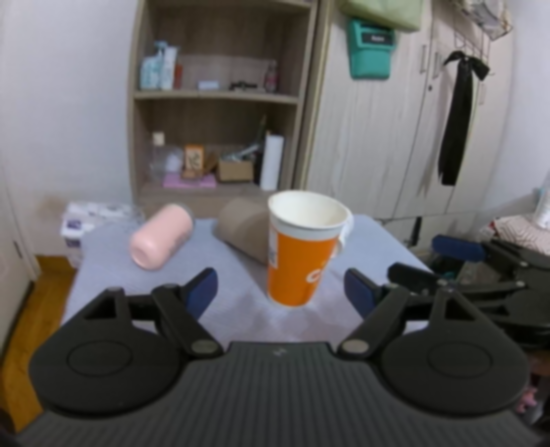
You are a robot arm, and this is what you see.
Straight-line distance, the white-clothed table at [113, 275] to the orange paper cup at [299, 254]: 26.4 centimeters.
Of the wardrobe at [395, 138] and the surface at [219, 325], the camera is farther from the wardrobe at [395, 138].
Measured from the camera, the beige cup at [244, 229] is 37.1 centimeters away.
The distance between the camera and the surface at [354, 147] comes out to 73.1 centimeters.
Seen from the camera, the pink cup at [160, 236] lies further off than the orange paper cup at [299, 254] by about 6.9 centimeters.
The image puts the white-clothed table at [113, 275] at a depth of 30.3 centimeters.
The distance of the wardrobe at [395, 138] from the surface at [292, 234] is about 68.0 centimeters.
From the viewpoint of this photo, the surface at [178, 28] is 69.6 centimeters away.
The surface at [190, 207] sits 72.5 centimeters from the camera.
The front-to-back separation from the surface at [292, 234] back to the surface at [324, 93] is 38.2 centimeters.
